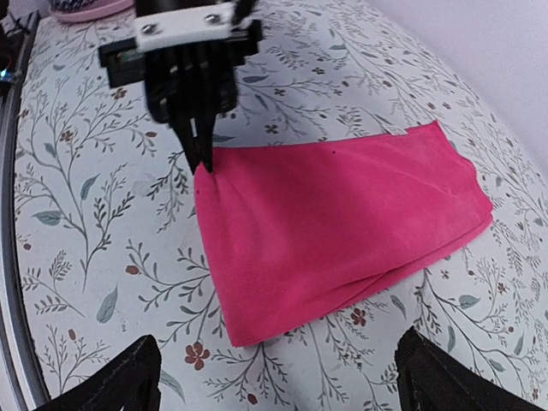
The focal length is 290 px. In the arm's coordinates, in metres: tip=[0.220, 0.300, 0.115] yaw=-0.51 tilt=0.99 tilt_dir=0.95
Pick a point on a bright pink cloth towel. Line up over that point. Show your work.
Bright pink cloth towel: pixel (311, 227)
Where the gripper would land: (255, 357)
Error right in the picture ≈ 0.041 m
Error up in the picture ≈ 0.096 m
Picture right, in the arm's axes = (cos(yaw), sin(yaw)) = (cos(-0.51), sin(-0.51)) = (0.873, -0.488)
Picture up, in the arm's axes = (-sin(yaw), cos(yaw)) = (0.488, 0.873)
Move = error right × picture right + error up × picture up = 0.041 × (0.873, -0.488) + 0.096 × (0.488, 0.873) = (0.083, 0.064) m
Target = tip + move = (0.220, 0.300) + (0.083, 0.064) = (0.303, 0.364) m
Distance to move = √(0.083² + 0.064²) = 0.105 m
Lined up already (within 0.02 m)? 0.105 ≥ 0.02, so no
